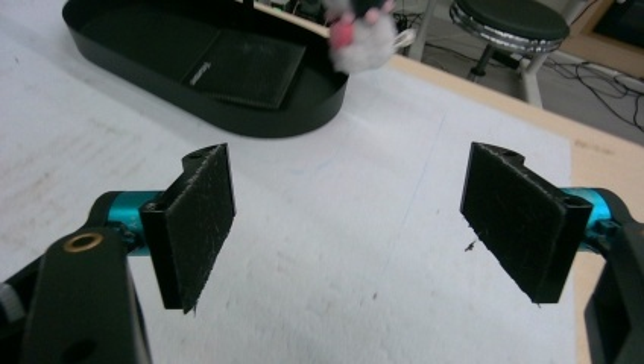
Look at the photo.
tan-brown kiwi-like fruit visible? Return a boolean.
false
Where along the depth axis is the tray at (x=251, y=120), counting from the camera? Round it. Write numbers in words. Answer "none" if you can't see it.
twenty-six centimetres
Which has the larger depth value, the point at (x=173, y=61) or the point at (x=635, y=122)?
the point at (x=635, y=122)
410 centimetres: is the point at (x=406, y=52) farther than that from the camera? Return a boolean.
false
